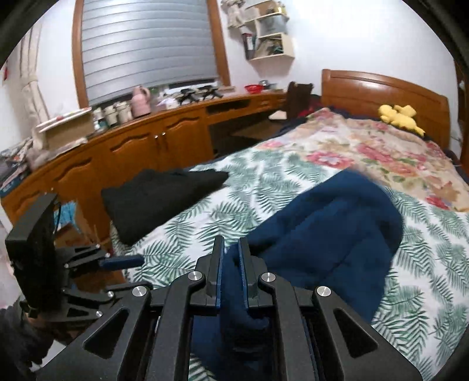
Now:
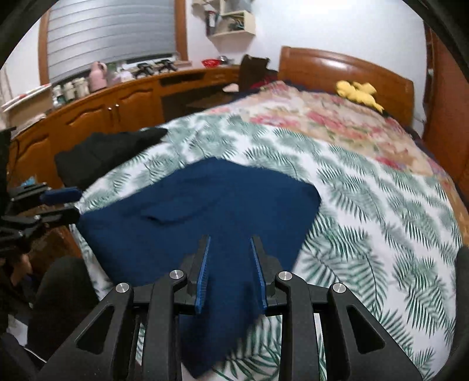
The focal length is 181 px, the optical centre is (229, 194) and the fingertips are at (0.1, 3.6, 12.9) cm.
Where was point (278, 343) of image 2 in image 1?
out of view
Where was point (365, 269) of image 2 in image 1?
[414, 325]
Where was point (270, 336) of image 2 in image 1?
out of view
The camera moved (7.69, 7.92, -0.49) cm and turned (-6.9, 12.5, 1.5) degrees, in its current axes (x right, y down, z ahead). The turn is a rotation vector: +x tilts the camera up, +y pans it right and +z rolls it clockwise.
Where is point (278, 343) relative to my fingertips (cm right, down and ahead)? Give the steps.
In image 1: out of view, so can't triangulate
Estimated depth ≈ 14.0 cm
Right of the camera ≈ 5.3 cm
Down from the camera ≈ 16.0 cm
Offset = (right, down, depth) - fingertips = (5.3, 16.0, 14.0) - (0.1, 3.6, 12.9) = (5.2, 12.4, 1.1) cm
Between the fingers? no
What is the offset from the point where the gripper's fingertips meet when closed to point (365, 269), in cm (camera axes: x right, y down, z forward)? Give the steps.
In image 1: (414, 325)
Lens distortion: too large to triangulate
Estimated depth ≈ 20.0 cm
Right of the camera ≈ 21.0 cm
Down from the camera ≈ 11.6 cm
Offset = (right, down, depth) - fingertips = (21.0, 11.6, 20.0) - (0.1, 3.6, 12.9) = (20.9, 8.0, 7.1) cm
Between the fingers? no
